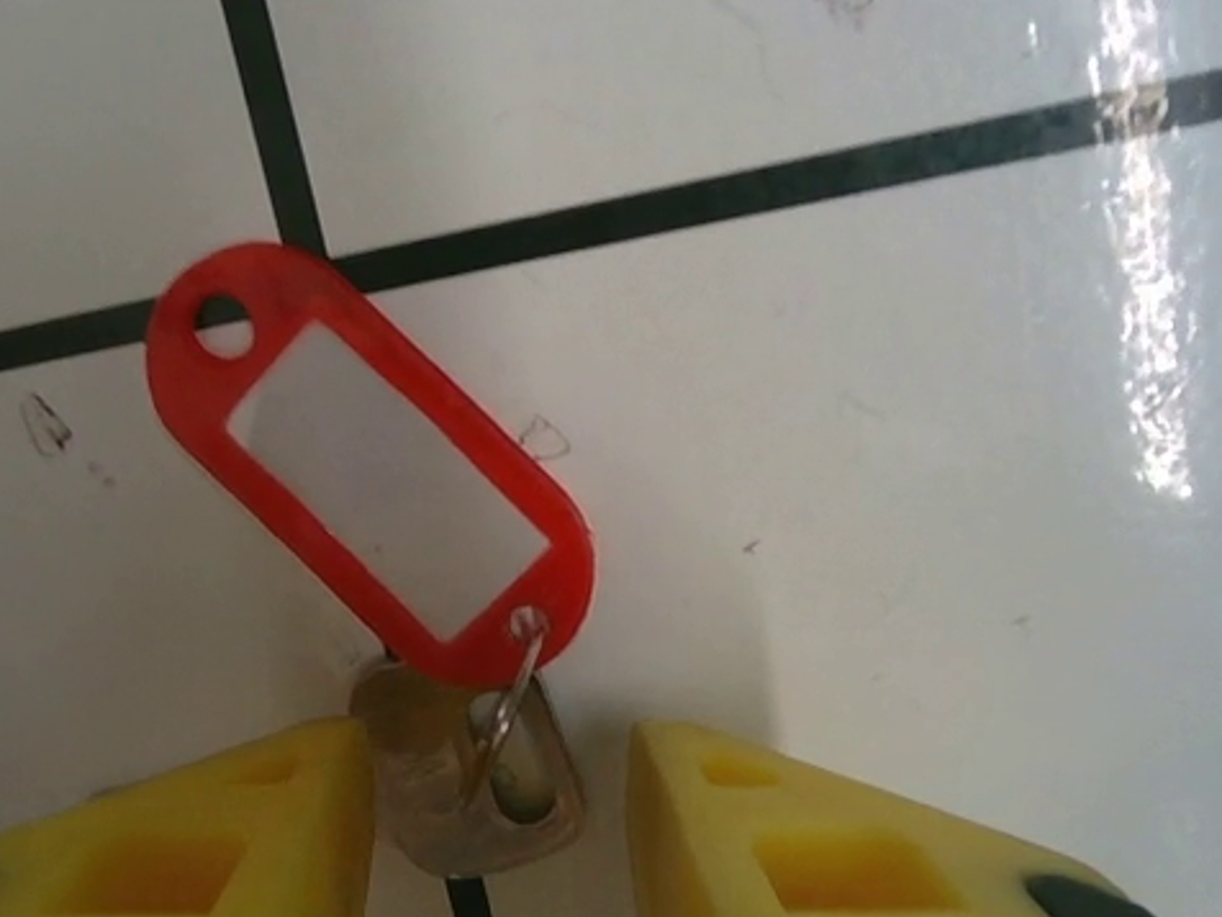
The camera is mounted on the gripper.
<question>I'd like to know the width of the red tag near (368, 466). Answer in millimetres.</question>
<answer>23</answer>
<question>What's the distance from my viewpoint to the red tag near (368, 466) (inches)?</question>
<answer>3.8</answer>
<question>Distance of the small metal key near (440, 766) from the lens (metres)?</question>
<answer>0.100</answer>
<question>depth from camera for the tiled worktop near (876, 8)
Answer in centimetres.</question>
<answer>8.1</answer>
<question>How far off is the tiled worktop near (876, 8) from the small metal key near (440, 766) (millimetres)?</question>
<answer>79</answer>
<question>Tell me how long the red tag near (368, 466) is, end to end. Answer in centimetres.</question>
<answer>5.0</answer>
